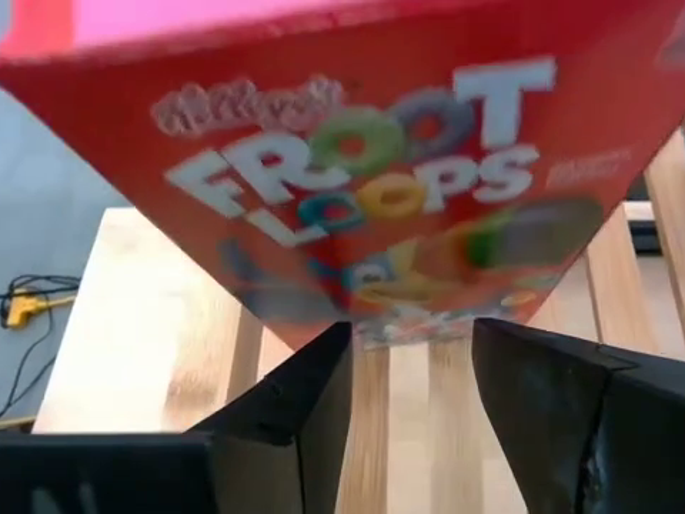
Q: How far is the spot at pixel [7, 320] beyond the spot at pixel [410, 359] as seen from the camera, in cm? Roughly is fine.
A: around 103 centimetres
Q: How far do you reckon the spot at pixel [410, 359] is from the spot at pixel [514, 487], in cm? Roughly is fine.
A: around 5 centimetres
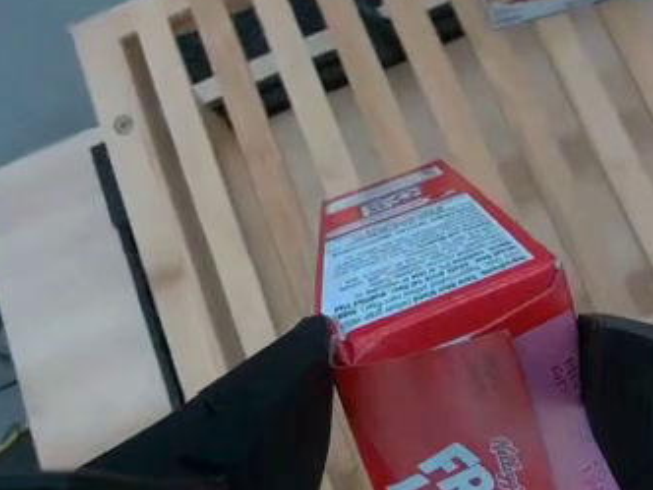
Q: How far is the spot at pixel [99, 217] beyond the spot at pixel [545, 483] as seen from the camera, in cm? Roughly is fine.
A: around 35 centimetres
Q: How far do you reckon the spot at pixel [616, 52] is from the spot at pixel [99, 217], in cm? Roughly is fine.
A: around 34 centimetres
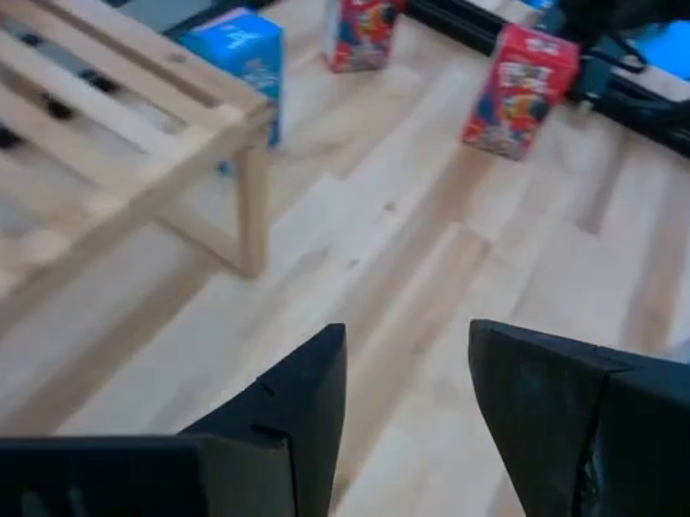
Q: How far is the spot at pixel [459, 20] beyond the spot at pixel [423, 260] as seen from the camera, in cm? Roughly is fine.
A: around 23 centimetres
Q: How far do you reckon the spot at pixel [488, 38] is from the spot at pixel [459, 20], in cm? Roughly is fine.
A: around 5 centimetres
